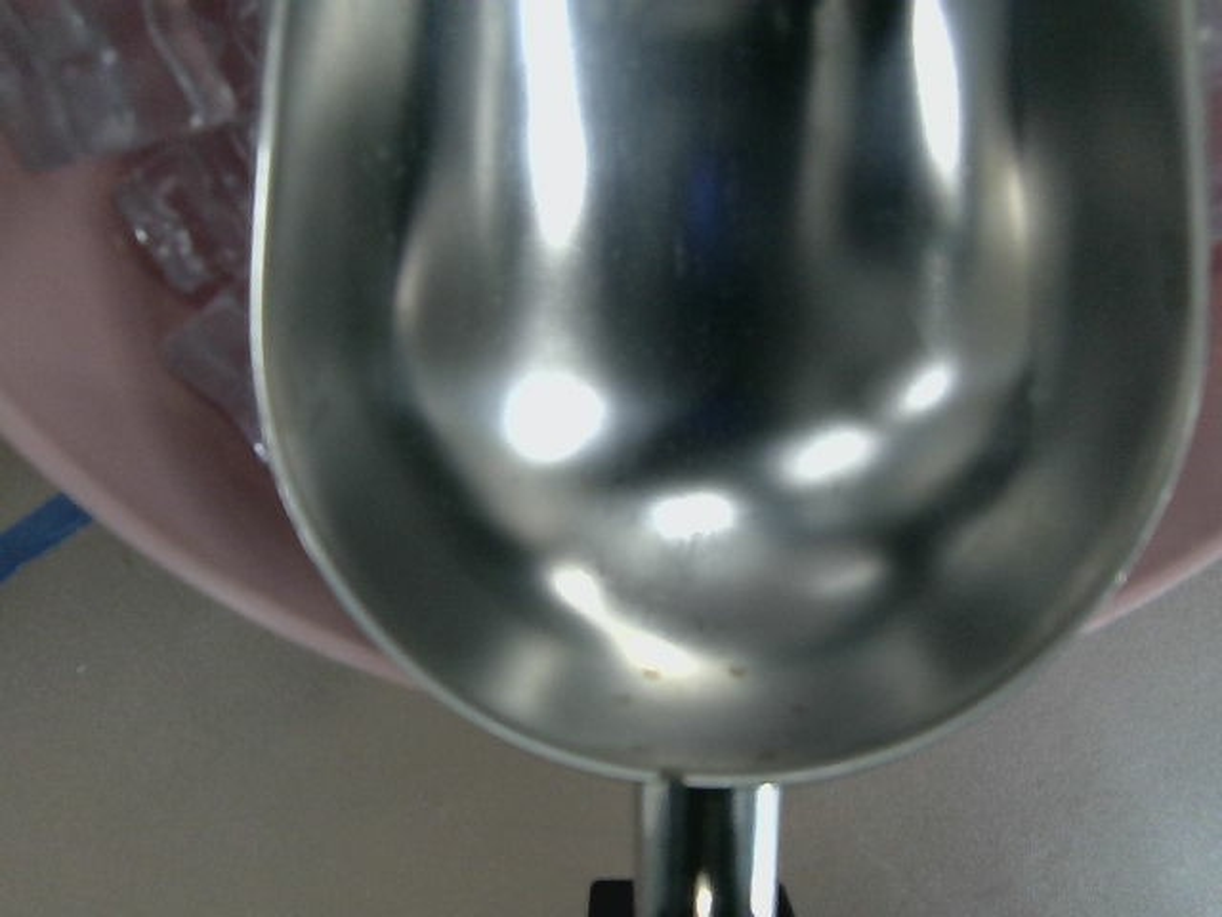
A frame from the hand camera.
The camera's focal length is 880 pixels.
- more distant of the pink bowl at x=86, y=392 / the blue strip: blue strip
